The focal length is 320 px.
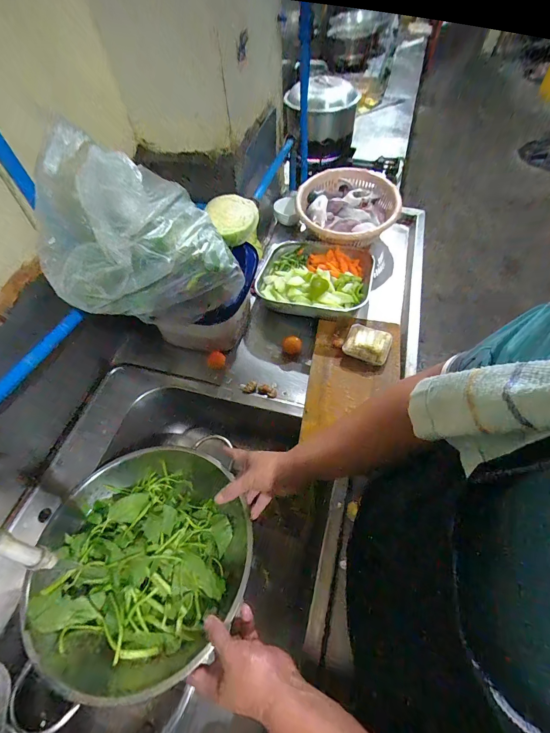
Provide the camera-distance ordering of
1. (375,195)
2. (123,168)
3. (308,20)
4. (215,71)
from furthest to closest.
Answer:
(375,195) > (308,20) > (215,71) > (123,168)

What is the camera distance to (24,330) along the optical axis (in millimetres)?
512

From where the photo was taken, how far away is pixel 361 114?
1.497 metres

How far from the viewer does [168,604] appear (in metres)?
0.475

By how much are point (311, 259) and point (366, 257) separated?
0.138 metres

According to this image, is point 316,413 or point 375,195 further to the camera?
point 375,195

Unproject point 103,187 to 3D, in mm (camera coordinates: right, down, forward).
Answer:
(-177, -184, 327)

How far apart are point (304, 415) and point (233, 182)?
51.7 centimetres

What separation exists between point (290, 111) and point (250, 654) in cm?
137.1

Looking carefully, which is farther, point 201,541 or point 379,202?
point 379,202

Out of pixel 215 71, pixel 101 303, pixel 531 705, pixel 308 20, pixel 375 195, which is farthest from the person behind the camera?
pixel 375 195

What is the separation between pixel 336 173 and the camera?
85.3 centimetres

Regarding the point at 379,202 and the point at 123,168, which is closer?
the point at 123,168

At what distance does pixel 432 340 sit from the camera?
1.970ft

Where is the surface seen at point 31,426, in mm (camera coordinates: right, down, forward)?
(-446, 110, 582)

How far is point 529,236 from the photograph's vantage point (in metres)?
0.407

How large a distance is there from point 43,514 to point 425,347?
74.8 centimetres

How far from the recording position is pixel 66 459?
604 millimetres

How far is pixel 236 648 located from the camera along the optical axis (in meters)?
0.379

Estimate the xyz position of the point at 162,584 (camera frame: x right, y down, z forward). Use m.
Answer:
(-0.170, 0.331, 0.482)

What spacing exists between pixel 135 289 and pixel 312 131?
1033 mm

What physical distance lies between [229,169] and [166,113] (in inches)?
5.75

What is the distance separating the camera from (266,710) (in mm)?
332
